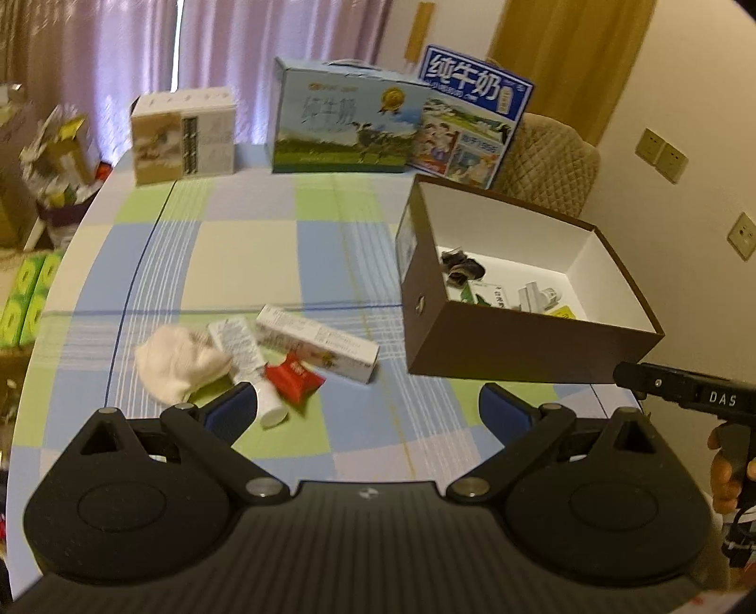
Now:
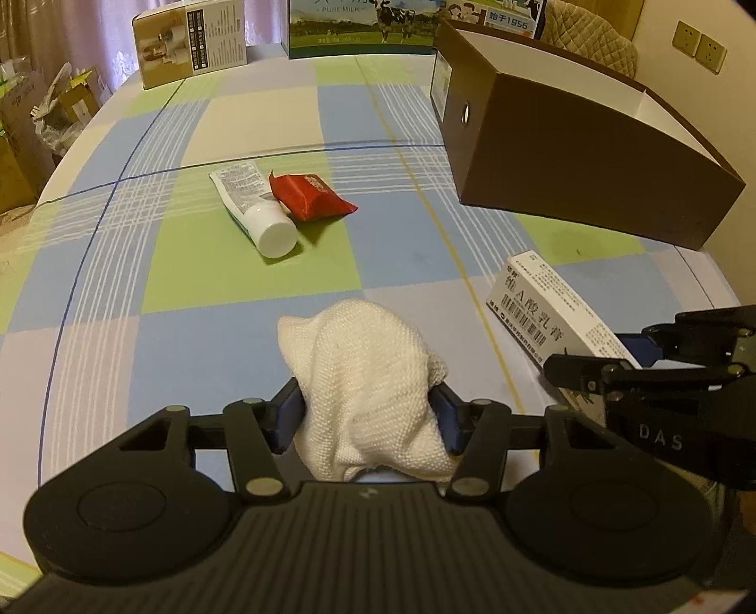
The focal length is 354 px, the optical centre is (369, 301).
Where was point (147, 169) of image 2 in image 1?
[150, 305]
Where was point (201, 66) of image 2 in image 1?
[191, 171]
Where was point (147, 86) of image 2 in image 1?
[139, 183]
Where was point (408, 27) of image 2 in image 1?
[384, 148]
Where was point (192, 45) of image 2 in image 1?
[185, 150]
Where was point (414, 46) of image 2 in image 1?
[388, 166]
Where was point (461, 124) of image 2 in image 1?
[416, 311]
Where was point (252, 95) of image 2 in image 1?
[238, 224]
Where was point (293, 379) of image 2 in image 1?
hidden
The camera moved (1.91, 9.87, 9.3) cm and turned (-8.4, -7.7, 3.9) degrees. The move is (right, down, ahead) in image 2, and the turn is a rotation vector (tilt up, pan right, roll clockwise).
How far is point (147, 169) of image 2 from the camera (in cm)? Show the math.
Same point in image 1: (150, 305)
Lens distortion: too large to triangulate
Estimated depth ≈ 28.6 cm
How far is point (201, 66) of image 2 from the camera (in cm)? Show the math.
Same point in image 1: (191, 171)
Lens distortion: too large to triangulate
Estimated depth ≈ 42.7 cm
